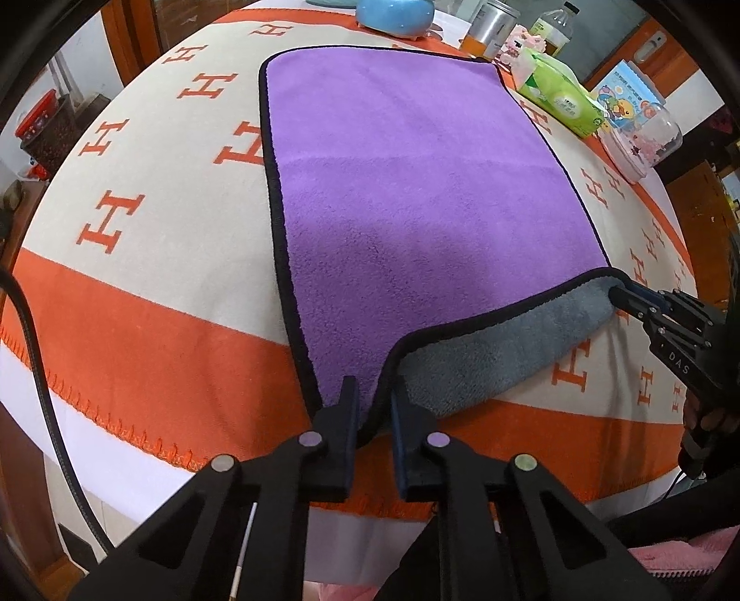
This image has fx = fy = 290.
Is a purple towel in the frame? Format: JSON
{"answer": true}
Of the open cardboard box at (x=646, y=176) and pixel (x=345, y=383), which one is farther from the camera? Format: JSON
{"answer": null}
